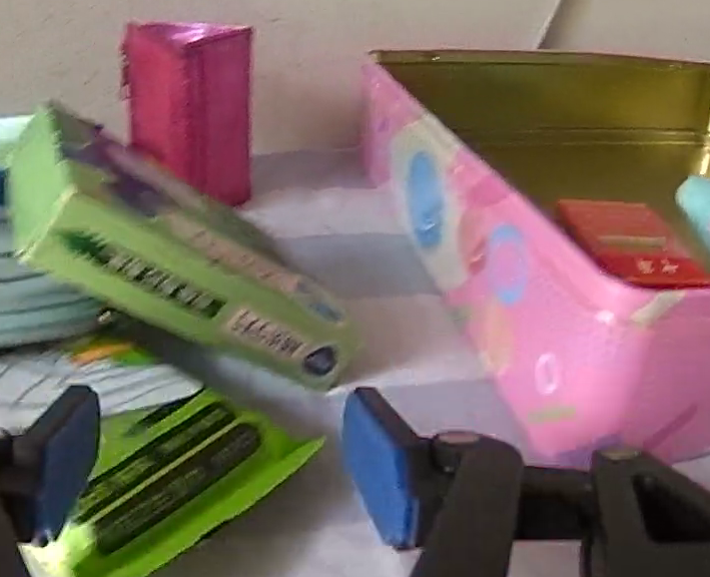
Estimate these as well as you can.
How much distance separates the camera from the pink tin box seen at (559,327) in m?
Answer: 0.228
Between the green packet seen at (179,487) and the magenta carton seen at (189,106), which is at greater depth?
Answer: magenta carton
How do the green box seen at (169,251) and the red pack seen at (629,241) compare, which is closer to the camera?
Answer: green box
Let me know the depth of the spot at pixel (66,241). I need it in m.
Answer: 0.196
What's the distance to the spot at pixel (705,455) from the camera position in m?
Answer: 0.254
